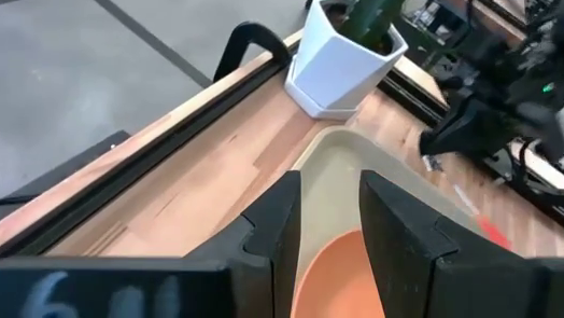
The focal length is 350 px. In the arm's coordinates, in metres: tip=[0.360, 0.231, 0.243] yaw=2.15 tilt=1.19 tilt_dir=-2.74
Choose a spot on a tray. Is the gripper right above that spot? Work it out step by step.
Tray: pixel (341, 154)
Spot straight below the gripper: below the image
Error right in the image ~ 0.152 m
Error up in the image ~ 0.266 m
Image right, in the arm's axes = (cos(yaw), sin(yaw)) = (cos(2.15), sin(2.15)) = (-0.547, 0.837)
Image up, in the arm's axes = (-sin(yaw), cos(yaw)) = (-0.837, -0.547)
Move = error right * image right + error up * image up = 0.152 * (-0.547, 0.837) + 0.266 * (-0.837, -0.547) = (-0.306, -0.018) m
Target = tip + move = (0.360, 0.231) + (-0.306, -0.018) = (0.054, 0.213) m
Distance to move = sqrt((-0.306)**2 + (-0.018)**2) = 0.307 m
Lined up (within 0.02 m)? 0.307 >= 0.02, so no
